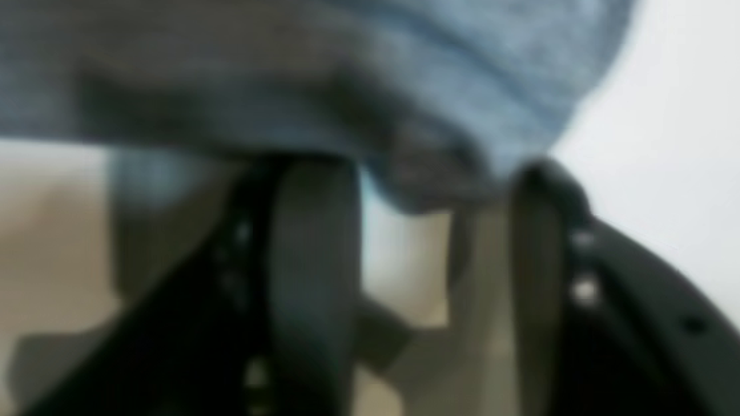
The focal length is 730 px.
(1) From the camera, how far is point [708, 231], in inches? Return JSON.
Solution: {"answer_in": 5.2}
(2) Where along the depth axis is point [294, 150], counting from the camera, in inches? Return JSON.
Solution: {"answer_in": 4.1}
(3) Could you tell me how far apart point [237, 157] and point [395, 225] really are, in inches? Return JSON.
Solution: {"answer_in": 1.0}
